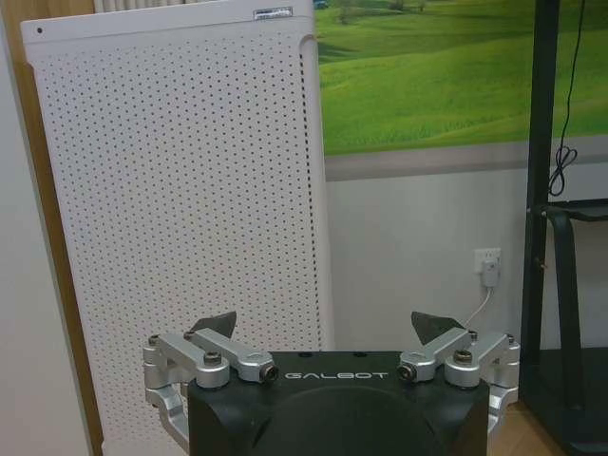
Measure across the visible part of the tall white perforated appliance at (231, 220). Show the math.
Actual size: about 54.2 cm
Opposite edges: (66, 238), (324, 211)
Size in the image = sqrt((324 - 66)^2 + (238 - 211)^2) = 259 px
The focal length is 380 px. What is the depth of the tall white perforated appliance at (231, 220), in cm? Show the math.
Depth = focal length * actual size / size in the image = 380 * 54.2 / 259 = 79.5 cm
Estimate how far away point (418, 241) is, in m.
1.246
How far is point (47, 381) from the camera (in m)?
0.885
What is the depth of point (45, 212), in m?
0.808
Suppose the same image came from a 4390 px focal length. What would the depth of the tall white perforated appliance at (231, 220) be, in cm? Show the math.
Depth = focal length * actual size / size in the image = 4390 * 54.2 / 259 = 918.7 cm
